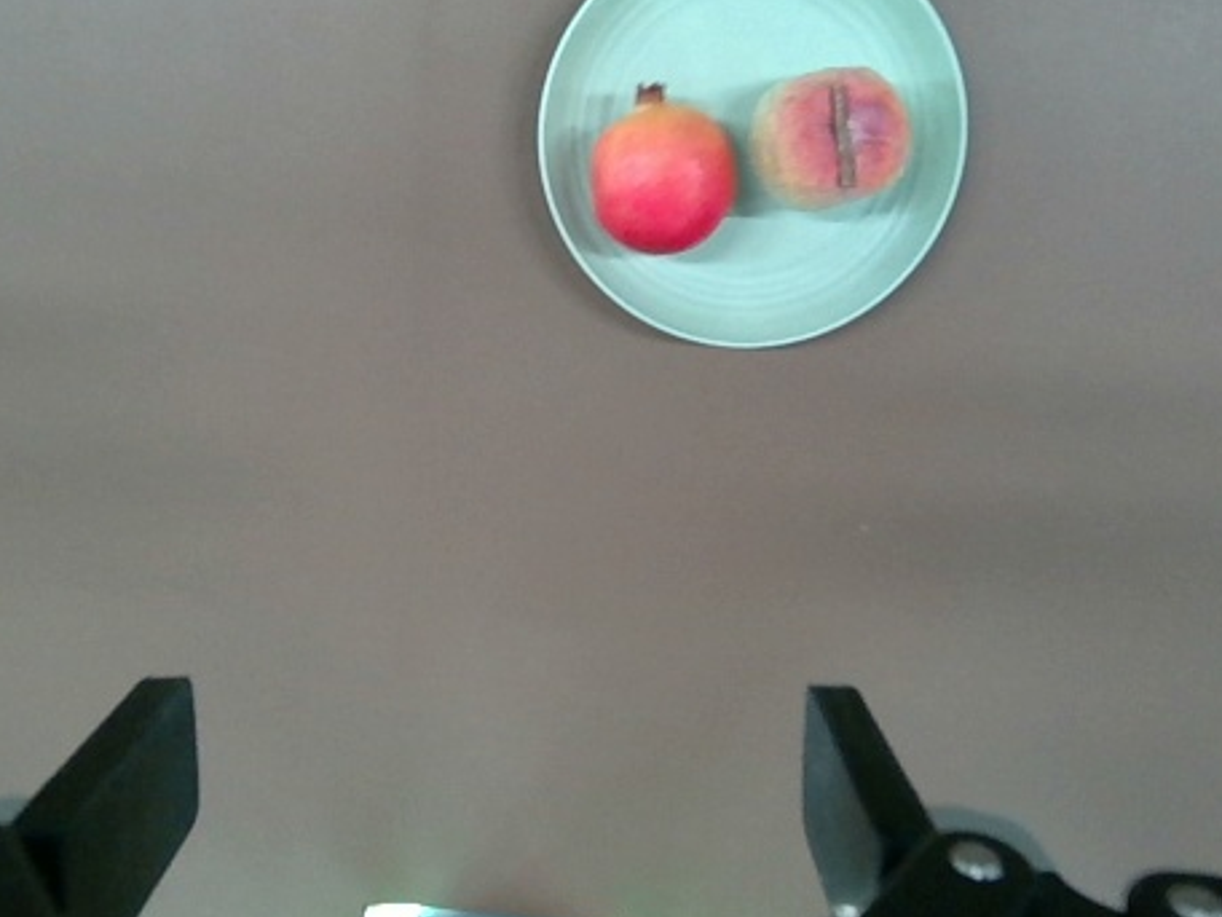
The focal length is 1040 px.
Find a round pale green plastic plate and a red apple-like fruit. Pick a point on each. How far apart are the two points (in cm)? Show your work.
Round pale green plastic plate: at (746, 4), depth ≈ 55.0 cm
Red apple-like fruit: at (663, 172), depth ≈ 49.6 cm
Difference in the image plane ≈ 11.0 cm
Depth difference = 55.0 − 49.6 = 5.4 cm
Distance = √(difference in the image plane² + depth difference²) = √(11.0² + 5.4²) = 12.3 cm
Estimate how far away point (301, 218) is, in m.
0.59
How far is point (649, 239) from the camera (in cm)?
50.8
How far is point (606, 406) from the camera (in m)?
0.60
